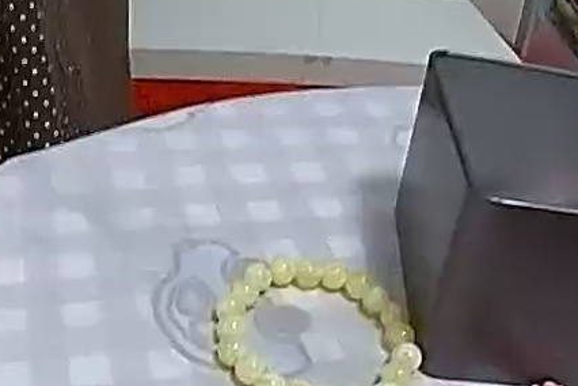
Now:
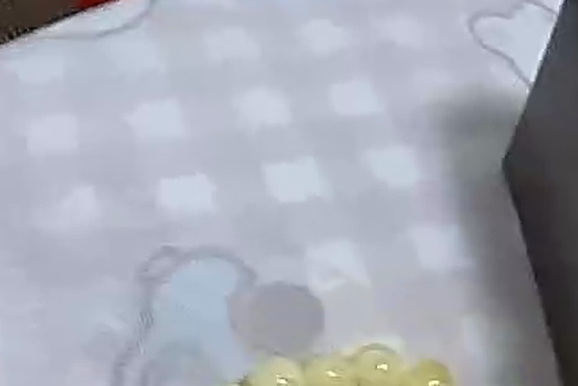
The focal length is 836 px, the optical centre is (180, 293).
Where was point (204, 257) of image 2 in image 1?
[209, 243]
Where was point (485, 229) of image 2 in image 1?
[375, 238]
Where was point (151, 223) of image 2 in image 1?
[180, 225]
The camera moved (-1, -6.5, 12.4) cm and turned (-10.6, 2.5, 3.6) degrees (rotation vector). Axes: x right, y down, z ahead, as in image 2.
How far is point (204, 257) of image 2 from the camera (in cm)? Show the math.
In image 1: (209, 243)
Lens distortion: small
With the camera's turn undone = (209, 243) rotated by (10.6, -2.5, -3.6) degrees = (164, 84)
Parallax in y = 84 - 257 = -173 px
Pixels from centre = 84 - 293 = -209 px
Depth = (focal length * move down - pixels from centre * move ahead) / parallax = (836 * (-6.5) - (-209) * 12.4) / (-173) = (-5434 - (-2591.6)) / (-173) = -2842.4 / (-173) = 16.4 cm
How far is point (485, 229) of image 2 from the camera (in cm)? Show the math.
In image 1: (375, 238)
Lens distortion: too large to triangulate
Estimated depth: about 16.9 cm
